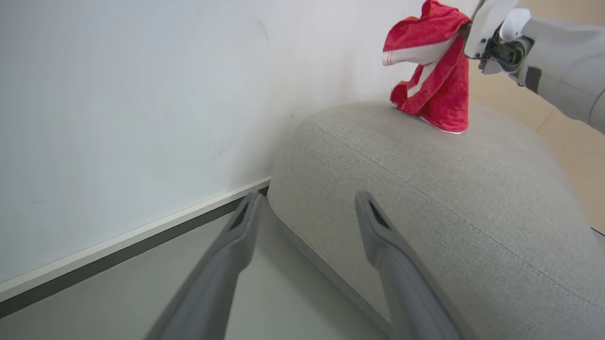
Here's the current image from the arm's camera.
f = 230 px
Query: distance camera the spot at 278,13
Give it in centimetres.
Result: 40.6 centimeters.
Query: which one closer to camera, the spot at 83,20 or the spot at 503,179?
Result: The spot at 83,20.
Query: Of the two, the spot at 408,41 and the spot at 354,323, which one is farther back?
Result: The spot at 354,323.
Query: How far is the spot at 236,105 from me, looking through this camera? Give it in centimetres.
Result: 45.3 centimeters.
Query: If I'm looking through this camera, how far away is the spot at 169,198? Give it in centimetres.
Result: 46.0 centimeters.
